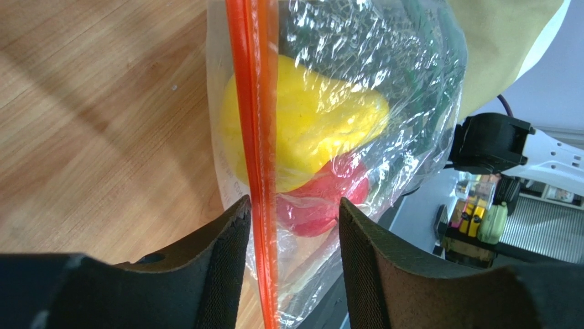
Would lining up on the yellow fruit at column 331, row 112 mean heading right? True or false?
true
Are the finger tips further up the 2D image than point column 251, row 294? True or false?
true
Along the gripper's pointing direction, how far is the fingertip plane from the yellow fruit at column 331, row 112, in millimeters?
34 mm
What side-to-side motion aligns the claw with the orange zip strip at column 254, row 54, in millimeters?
14 mm to the left
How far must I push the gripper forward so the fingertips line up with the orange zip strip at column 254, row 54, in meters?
0.017 m
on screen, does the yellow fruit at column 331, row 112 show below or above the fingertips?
above
